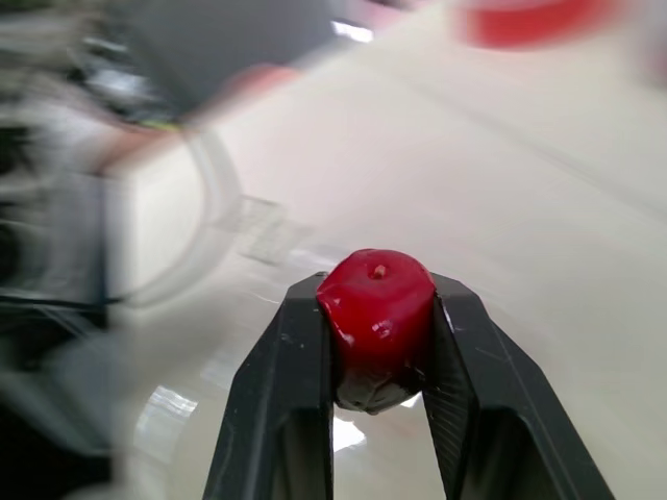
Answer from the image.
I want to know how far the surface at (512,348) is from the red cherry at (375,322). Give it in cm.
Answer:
2.2 centimeters
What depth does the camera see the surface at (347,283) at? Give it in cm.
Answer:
7.6 centimeters
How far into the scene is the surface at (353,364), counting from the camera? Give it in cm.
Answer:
7.2 centimeters
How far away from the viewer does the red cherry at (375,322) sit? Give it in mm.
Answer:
70 millimeters
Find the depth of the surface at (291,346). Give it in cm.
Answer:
6.4 centimeters
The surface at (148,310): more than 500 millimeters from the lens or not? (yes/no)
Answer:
no
